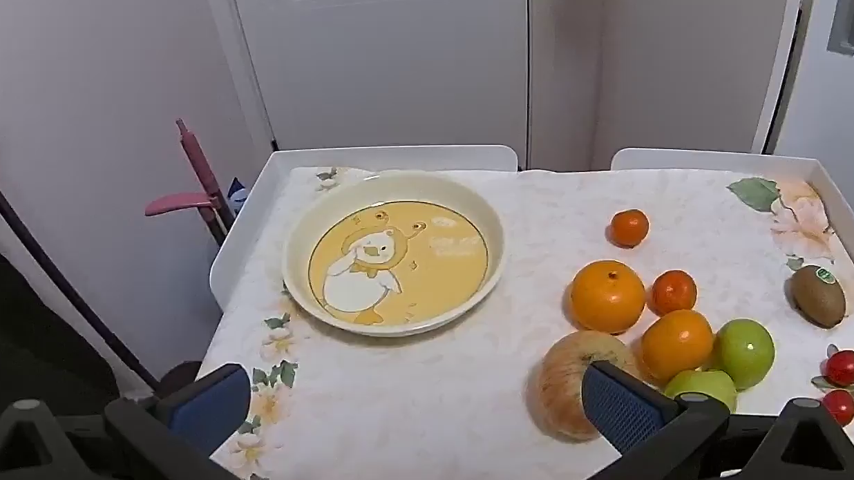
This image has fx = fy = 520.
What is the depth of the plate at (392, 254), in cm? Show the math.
Physical size ≈ 19.5 cm
Edge pixels: (284, 254), (504, 254)
Size in the image = 504 - 284 = 220 px
Depth = focal length * physical size / size in the image = 520 * 19.5 / 220 = 46.1 cm
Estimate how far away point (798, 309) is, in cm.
37.9
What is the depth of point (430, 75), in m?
1.322
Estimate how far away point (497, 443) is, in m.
0.337
